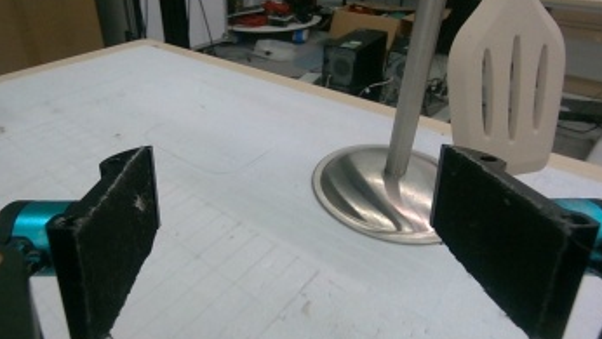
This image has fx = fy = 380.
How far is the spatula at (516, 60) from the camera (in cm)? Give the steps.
Actual size ≈ 5.1 cm
Edges: (448, 60), (564, 60)
Apparent size = 564 − 448 = 116 px
Depth = focal length × actual size / apparent size = 380 × 5.1 / 116 = 16.7 cm
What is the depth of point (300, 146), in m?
0.42
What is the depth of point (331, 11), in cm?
318.0
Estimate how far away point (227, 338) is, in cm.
23.1
